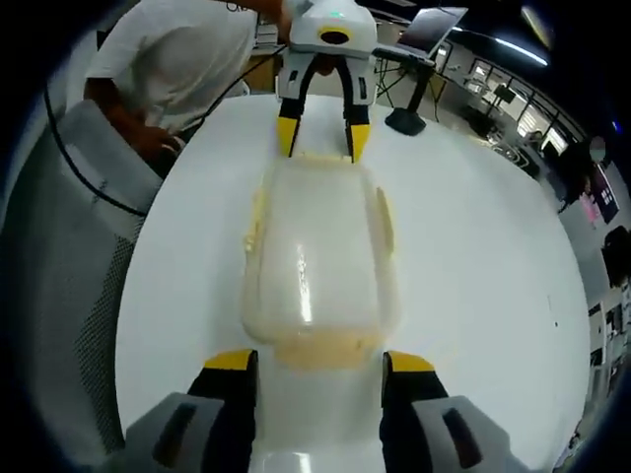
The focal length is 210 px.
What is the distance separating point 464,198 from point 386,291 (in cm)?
20.6

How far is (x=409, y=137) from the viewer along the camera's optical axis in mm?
297

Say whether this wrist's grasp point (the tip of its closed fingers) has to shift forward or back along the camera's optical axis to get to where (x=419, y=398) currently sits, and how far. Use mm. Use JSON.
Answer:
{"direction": "back", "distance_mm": 70}

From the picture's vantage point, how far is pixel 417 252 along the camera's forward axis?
17.7cm

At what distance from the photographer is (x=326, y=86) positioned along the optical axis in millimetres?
2071

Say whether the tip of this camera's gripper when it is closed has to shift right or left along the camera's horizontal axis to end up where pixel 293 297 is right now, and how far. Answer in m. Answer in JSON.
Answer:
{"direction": "left", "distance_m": 0.028}

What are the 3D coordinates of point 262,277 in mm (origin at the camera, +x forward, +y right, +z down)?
(148, -40, 20)

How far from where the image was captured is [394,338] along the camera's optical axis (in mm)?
136

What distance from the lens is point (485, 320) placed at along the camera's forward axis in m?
0.149

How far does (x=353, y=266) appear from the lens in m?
0.162

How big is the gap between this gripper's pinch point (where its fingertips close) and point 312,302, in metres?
0.029

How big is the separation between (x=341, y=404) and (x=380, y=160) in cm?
26.3

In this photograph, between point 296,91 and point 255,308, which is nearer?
point 255,308

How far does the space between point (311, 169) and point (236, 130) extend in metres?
0.142

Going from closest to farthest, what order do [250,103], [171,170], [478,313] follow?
[478,313] → [171,170] → [250,103]

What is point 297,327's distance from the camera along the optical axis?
134 mm

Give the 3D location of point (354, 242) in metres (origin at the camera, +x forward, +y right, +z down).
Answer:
(0.173, 0.032, -0.006)

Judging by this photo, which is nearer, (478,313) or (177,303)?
(177,303)

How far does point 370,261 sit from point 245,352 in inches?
4.56

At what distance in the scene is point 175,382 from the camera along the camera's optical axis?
9.9cm

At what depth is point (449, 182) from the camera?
247 mm

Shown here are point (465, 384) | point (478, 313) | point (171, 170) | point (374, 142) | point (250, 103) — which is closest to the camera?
point (465, 384)

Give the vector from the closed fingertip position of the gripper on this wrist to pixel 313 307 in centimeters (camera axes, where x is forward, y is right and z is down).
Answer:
(1.4, -1.4, -1.5)

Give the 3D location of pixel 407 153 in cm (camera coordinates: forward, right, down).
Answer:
(26.5, 13.6, -14.5)

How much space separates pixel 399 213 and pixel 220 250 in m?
0.172

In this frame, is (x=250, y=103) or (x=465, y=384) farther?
(x=250, y=103)

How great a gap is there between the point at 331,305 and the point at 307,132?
0.231 meters
